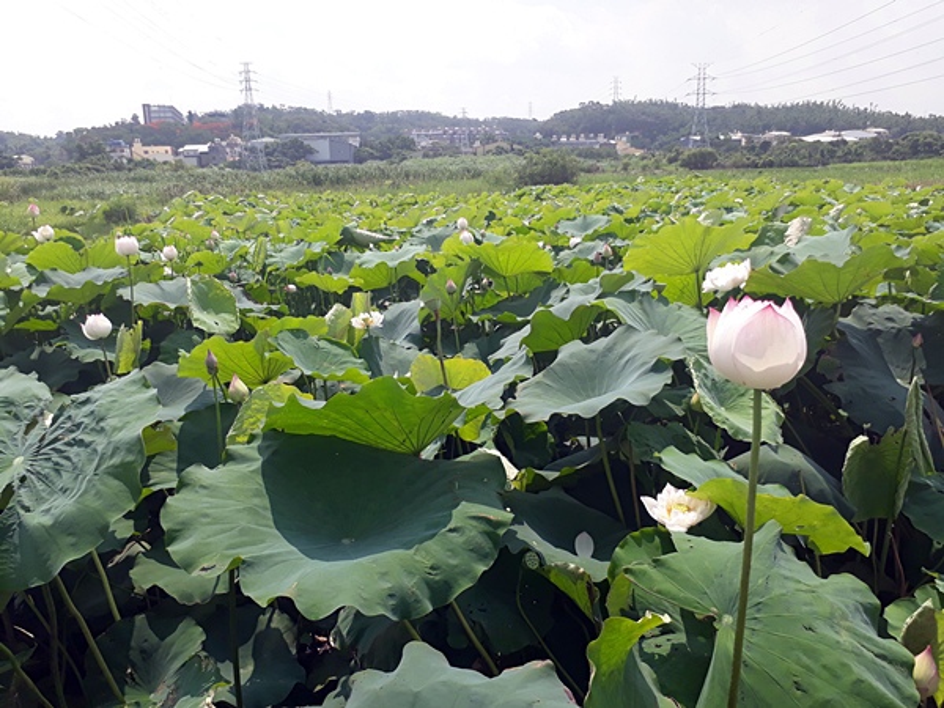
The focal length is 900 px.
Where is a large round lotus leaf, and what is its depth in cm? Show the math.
Location: (340, 524)
Edge pixels: (161, 518), (504, 531)
Size in pixels = √((504 − 161)² + (531 − 518)²) = 343 px
True size ≈ 49.7 cm
Depth = focal length × true size / size in pixels = 900 × 49.7 / 343 = 130.4 cm
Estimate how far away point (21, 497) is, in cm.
135.4
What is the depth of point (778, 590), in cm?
112.2
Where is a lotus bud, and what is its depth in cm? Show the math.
Location: (757, 342)
Edge pixels: (708, 329), (804, 356)
Size in pixels = √((804 − 708)² + (356 − 329)²) = 100 px
True size ≈ 10.6 cm
Depth = focal length × true size / size in pixels = 900 × 10.6 / 100 = 95.4 cm
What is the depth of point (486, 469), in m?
1.359
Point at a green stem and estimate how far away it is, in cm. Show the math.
Location: (543, 644)
Edge pixels: (518, 568), (581, 702)
Size in pixels = √((581 − 518)² + (702 − 568)²) = 148 px
True size ≈ 21.9 cm
Depth = focal length × true size / size in pixels = 900 × 21.9 / 148 = 133.2 cm
